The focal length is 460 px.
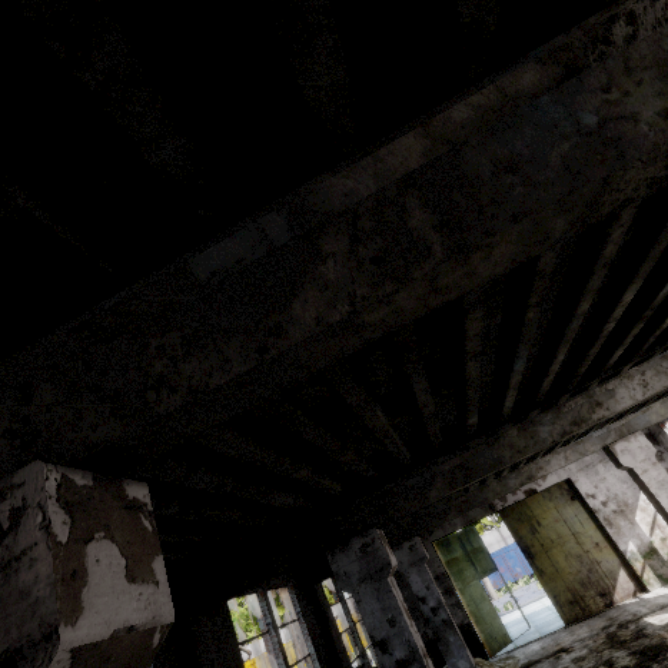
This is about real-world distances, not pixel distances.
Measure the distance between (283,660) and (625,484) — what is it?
13.4m

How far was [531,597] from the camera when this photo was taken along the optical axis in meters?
25.6

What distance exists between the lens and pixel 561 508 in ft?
56.4

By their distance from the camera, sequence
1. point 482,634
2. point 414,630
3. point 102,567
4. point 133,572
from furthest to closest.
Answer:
point 482,634
point 414,630
point 133,572
point 102,567

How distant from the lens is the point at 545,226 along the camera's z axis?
154 cm

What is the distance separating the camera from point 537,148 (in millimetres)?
1467

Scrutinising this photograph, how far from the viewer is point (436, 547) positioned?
17.7m

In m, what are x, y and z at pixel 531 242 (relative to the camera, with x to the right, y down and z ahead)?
(0.65, -0.31, 1.59)

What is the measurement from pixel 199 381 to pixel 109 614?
75 cm

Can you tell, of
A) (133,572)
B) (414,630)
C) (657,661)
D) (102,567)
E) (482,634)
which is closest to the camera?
(102,567)

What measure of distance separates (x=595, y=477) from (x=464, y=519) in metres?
4.82

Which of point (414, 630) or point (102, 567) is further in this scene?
point (414, 630)

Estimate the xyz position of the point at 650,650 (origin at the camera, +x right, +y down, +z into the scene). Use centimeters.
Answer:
(687, 695, 1066)

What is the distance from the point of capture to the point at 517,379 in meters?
5.35

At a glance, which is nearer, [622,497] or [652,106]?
[652,106]

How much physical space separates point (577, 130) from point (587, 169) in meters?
0.12

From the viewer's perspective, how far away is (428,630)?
53.7ft

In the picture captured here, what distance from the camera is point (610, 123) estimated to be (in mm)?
1455

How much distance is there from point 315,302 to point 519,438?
6108mm

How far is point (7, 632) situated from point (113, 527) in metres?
0.40

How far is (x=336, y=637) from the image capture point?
40.1 feet

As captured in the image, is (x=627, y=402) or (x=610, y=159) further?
(x=627, y=402)

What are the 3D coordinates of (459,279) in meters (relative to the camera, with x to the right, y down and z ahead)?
(0.42, -0.18, 1.59)
